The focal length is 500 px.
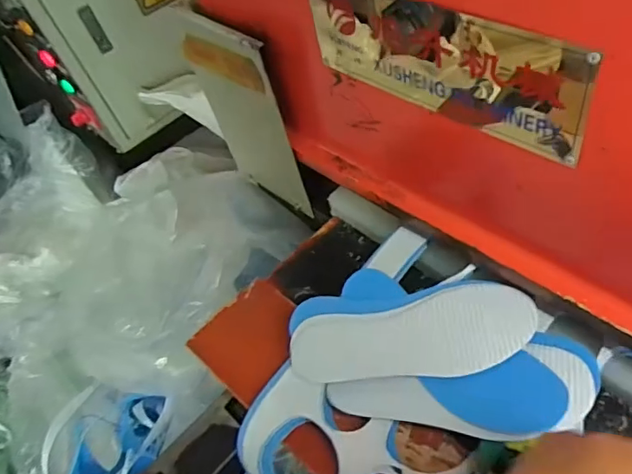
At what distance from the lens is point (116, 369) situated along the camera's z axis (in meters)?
0.72

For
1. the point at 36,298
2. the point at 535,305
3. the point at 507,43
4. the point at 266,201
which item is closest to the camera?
the point at 507,43

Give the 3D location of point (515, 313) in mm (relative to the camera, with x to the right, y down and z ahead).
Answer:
(201, 75, 488)

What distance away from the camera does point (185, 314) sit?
2.262 ft

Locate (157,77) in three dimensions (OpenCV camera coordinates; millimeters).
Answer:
(-311, -325, 1043)

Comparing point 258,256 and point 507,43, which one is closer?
point 507,43

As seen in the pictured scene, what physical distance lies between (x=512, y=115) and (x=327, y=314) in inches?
11.03

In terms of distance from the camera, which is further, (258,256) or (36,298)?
(36,298)

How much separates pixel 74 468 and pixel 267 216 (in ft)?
1.38

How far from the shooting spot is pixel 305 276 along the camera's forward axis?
62.8cm

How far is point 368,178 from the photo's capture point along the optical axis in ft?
1.94

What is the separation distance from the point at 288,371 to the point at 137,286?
31.2 cm

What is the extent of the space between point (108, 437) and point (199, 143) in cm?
67.4

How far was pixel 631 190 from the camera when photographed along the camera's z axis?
35.1cm

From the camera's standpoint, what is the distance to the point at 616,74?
295mm

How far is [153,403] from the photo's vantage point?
32.39 inches

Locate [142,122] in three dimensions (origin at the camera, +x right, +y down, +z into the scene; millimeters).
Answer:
(-343, -238, 1067)

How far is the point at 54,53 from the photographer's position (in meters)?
0.92

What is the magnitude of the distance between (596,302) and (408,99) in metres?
0.26

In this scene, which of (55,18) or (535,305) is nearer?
(535,305)

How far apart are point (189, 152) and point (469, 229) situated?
2.854ft

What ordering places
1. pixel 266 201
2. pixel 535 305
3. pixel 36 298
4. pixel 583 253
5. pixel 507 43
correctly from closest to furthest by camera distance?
pixel 507 43 → pixel 583 253 → pixel 535 305 → pixel 266 201 → pixel 36 298

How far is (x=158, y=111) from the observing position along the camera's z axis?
106.5cm
